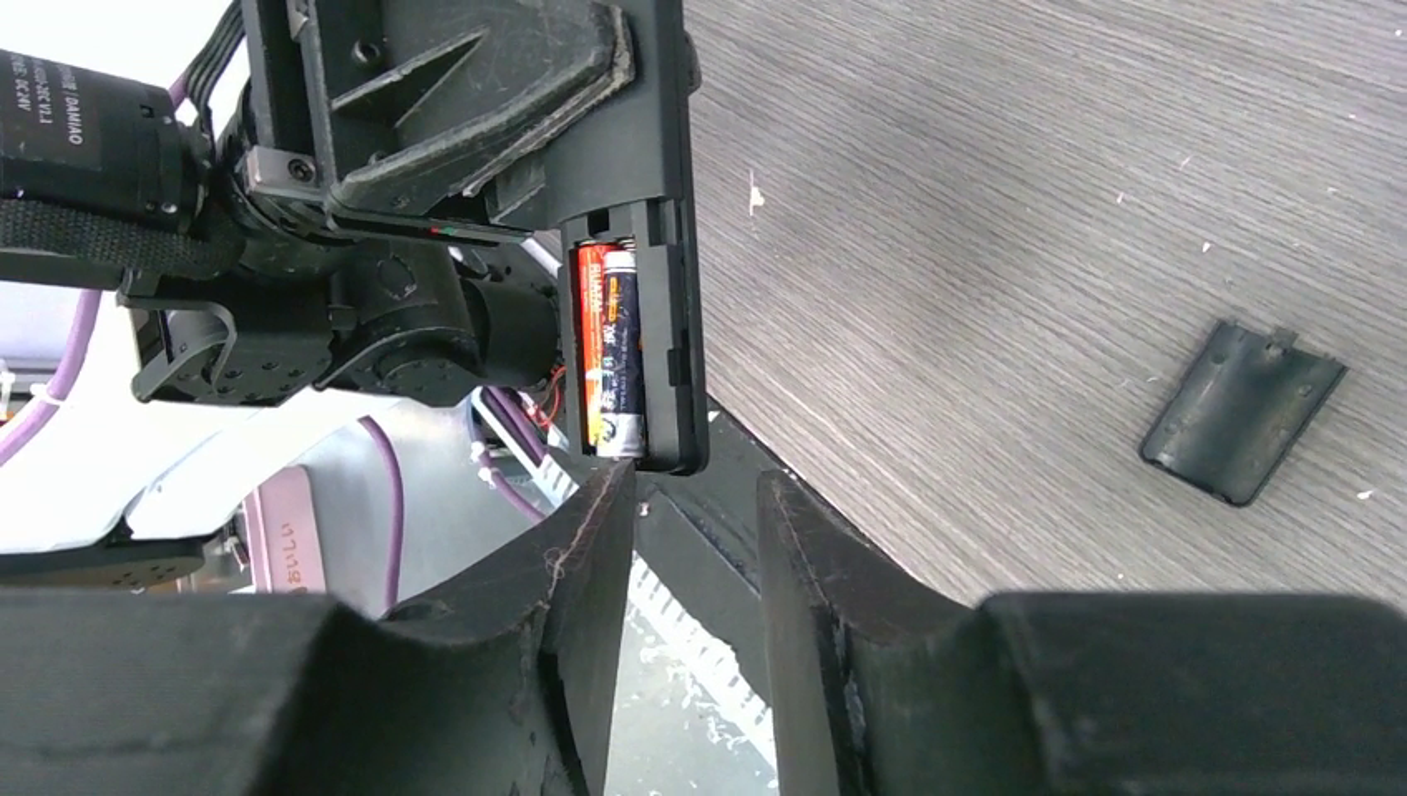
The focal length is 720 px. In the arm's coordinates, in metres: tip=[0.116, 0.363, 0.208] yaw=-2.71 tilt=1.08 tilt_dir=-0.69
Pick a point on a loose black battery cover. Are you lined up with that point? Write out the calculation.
Loose black battery cover: pixel (1241, 408)
Where the gripper would land if lowered vertically: (693, 481)
Gap right in the picture ≈ 0.088 m
Gap up in the picture ≈ 0.019 m
Picture right, in the arm's axes = (cos(yaw), sin(yaw)) = (cos(-2.71), sin(-2.71)) = (-0.908, -0.418)
Picture up, in the arm's axes = (-sin(yaw), cos(yaw)) = (0.418, -0.908)
Move = gap right × picture right + gap up × picture up = 0.088 × (-0.908, -0.418) + 0.019 × (0.418, -0.908) = (-0.072, -0.054) m
New position = tip + move = (0.116, 0.363) + (-0.072, -0.054) = (0.044, 0.309) m
Distance to move = √((-0.072)² + (-0.054)²) = 0.090 m
Lined up (within 0.02 m)? 0.090 ≥ 0.02, so no
